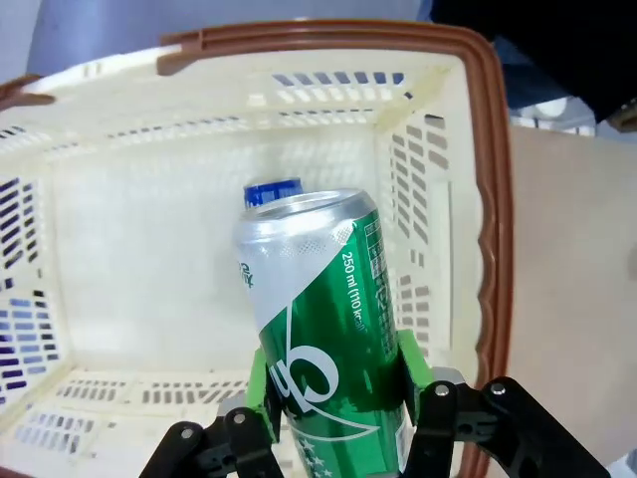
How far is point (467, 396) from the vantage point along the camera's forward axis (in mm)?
98

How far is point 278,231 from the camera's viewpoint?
0.097m

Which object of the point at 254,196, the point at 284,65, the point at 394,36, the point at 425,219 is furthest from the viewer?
the point at 254,196

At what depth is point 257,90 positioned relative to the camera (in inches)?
7.65

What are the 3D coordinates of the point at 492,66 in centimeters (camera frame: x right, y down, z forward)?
(7.7, -8.9, 13.7)

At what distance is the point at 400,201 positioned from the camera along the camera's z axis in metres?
0.280

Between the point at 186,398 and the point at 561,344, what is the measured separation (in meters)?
0.461

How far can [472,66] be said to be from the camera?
0.140 m

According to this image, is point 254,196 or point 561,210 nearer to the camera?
point 254,196

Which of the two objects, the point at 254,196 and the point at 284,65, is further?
the point at 254,196

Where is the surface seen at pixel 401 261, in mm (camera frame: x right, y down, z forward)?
(62, 3, 291)

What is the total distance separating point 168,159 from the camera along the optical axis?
31.2 centimetres

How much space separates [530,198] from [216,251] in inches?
13.55

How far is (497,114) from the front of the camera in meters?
0.141

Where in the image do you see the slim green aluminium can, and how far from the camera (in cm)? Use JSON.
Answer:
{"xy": [318, 319], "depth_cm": 10.1}

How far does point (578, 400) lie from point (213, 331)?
21.17 inches

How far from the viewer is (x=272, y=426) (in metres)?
0.103

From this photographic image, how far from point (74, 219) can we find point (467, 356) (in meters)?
0.375
